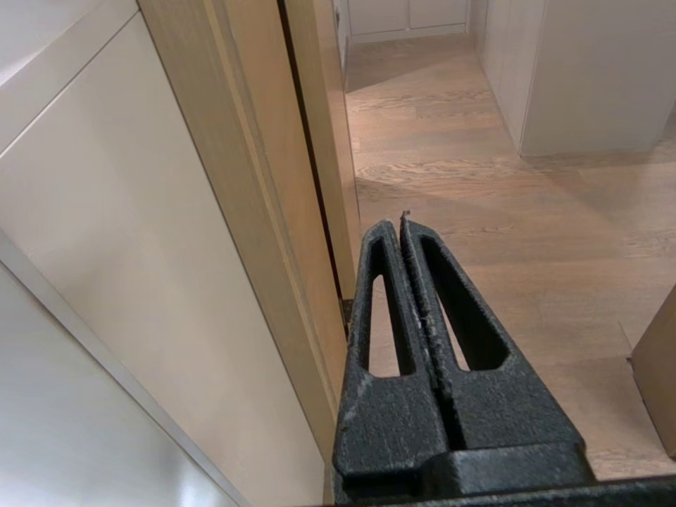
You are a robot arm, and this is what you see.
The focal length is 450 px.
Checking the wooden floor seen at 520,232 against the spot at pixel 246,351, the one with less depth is the spot at pixel 246,351.
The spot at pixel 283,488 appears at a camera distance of 57.6cm.
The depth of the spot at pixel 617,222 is 121.9cm.
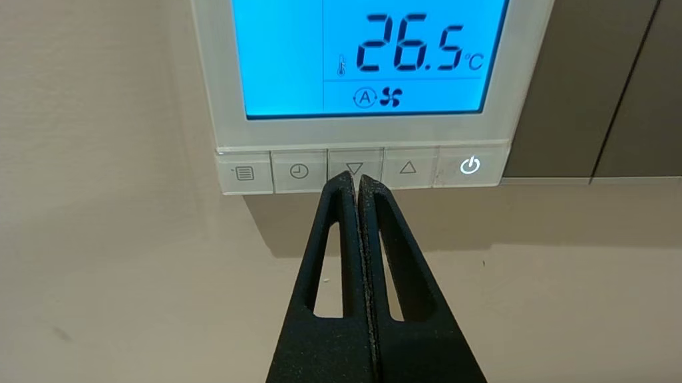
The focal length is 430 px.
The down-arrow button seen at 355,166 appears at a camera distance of 12.9cm.
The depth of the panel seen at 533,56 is 11.3cm.
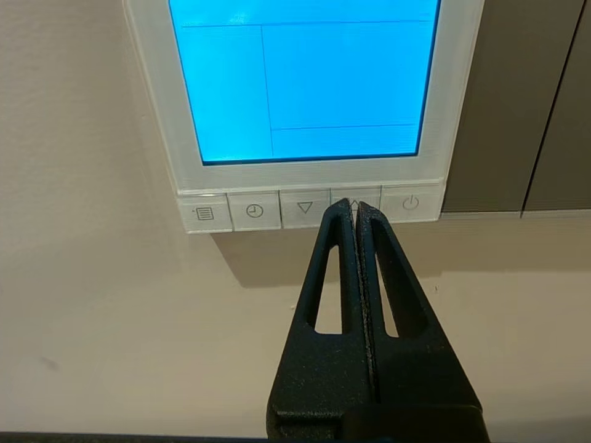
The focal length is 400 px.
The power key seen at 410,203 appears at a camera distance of 13.0cm.
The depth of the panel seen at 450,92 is 10.8cm.
